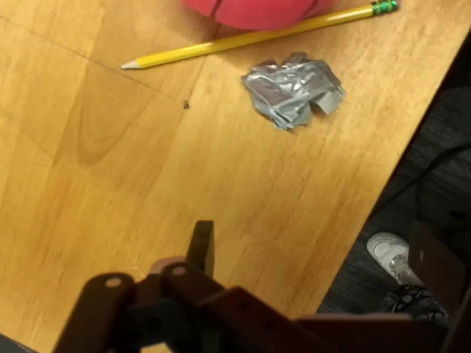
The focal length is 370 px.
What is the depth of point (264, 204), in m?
0.259
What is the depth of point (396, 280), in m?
1.175
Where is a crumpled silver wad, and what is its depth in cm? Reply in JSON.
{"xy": [292, 90], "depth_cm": 22.4}
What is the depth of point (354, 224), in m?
0.253
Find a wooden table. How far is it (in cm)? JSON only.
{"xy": [122, 201], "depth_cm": 27.2}
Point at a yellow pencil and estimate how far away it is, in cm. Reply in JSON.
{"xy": [198, 48], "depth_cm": 24.5}
